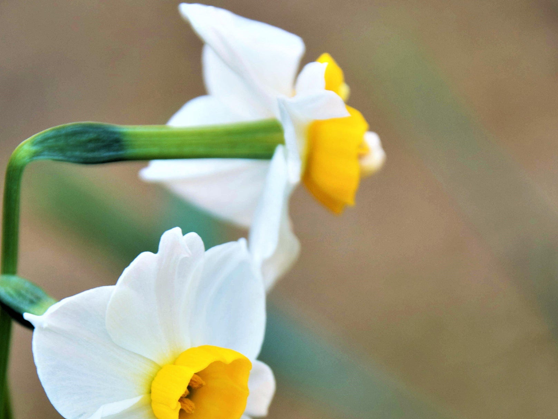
<question>In this image, is the white petal seen at (275,223) over 200 mm away from the camera? True or false?</question>
<answer>False.</answer>
<question>How much distance separates the camera from the white daffodil flower seen at (157,376)? A rough figure will do. Reply in plain English.</question>
<answer>106 mm.</answer>
<question>How far from the camera would you say pixel (231,330) is? A rough figure will do. Reply in plain English.</question>
<answer>Pixel (231,330) sits about 107 mm away.</answer>
